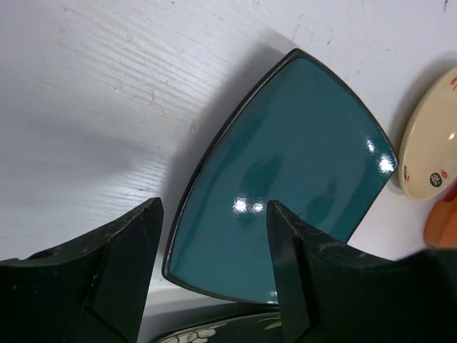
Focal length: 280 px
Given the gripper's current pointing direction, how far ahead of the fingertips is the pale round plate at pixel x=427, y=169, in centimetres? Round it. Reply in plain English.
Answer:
The forward offset of the pale round plate at pixel x=427, y=169 from the gripper's fingertips along the gripper's axis is 13 centimetres.
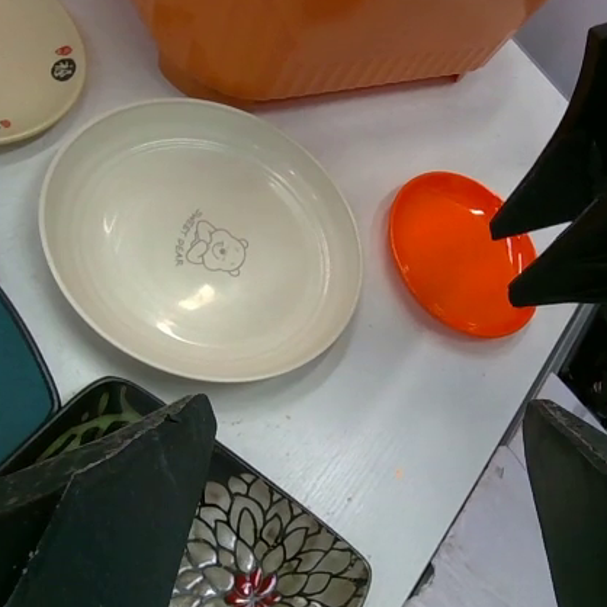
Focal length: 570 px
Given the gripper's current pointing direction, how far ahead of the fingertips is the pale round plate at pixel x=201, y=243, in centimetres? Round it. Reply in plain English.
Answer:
The forward offset of the pale round plate at pixel x=201, y=243 from the gripper's fingertips along the gripper's axis is 21 centimetres.
